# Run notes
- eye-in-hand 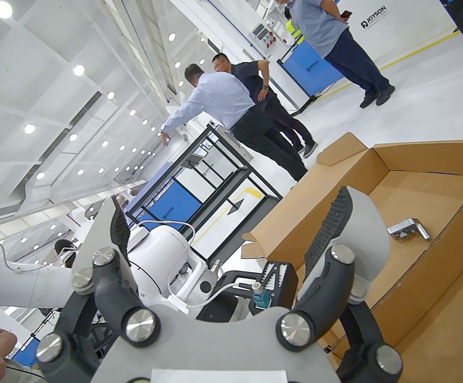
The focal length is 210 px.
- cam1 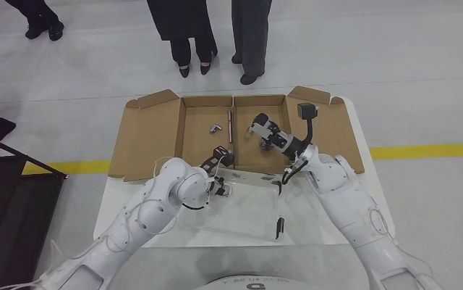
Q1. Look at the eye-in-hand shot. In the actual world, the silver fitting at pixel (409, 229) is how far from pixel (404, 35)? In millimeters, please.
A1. 3635

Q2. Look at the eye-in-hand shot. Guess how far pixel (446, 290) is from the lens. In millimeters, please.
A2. 230

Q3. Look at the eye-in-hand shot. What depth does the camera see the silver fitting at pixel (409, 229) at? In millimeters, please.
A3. 301

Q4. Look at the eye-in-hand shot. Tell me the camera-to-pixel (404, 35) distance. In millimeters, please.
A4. 2540

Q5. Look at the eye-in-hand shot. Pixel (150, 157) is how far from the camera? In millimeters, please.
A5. 5604

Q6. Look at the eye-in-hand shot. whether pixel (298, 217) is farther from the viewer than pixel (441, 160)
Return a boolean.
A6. true

